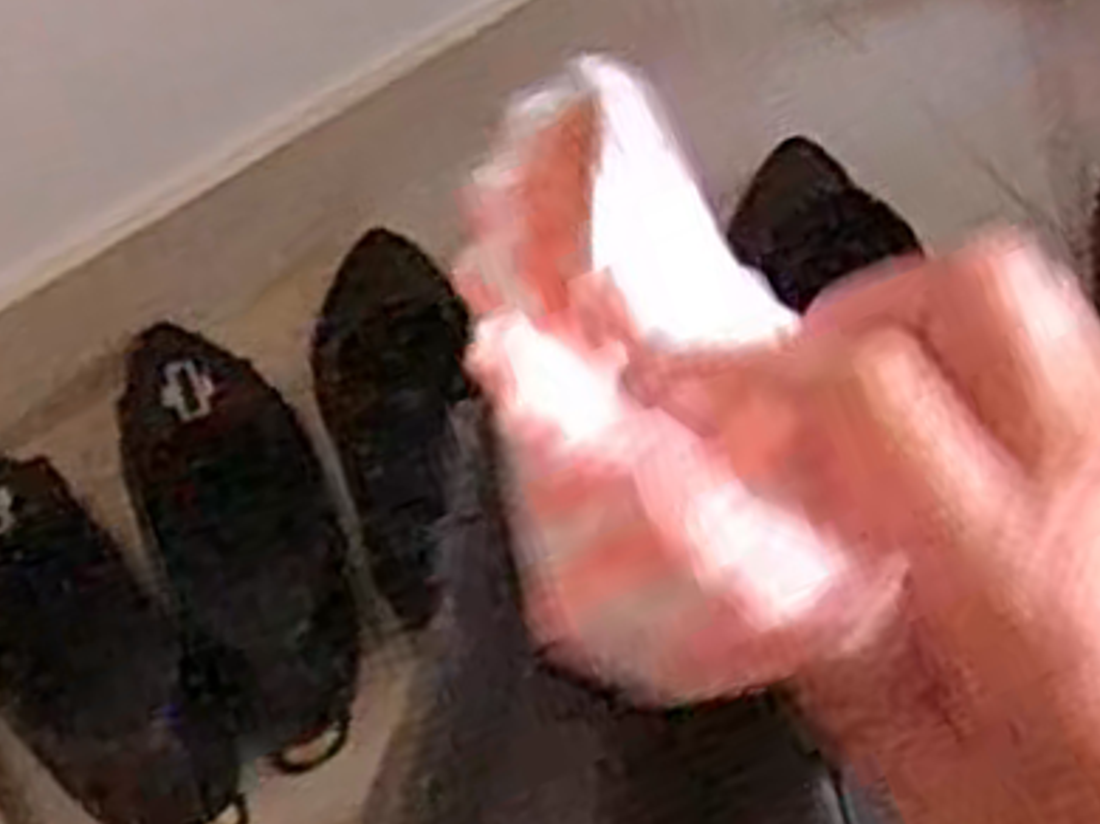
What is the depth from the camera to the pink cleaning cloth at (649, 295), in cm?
31.7
